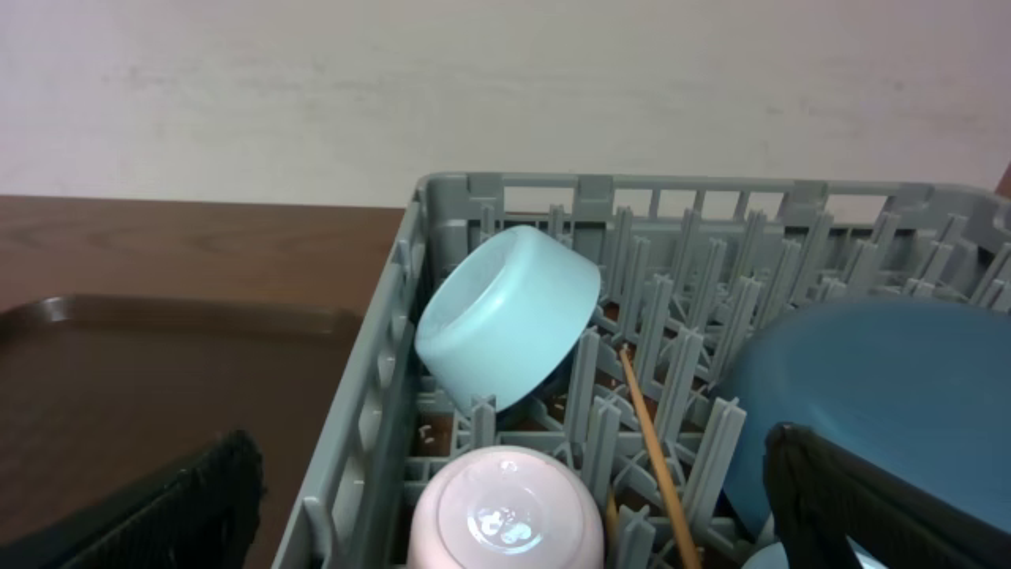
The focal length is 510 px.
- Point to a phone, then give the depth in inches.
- I don't see the phone anywhere in the frame.
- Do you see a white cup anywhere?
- Yes.
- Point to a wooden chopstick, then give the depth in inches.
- <656, 459>, 10.9 inches
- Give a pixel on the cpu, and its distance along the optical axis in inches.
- I'd need a view that shows the cpu, and this one doesn't.
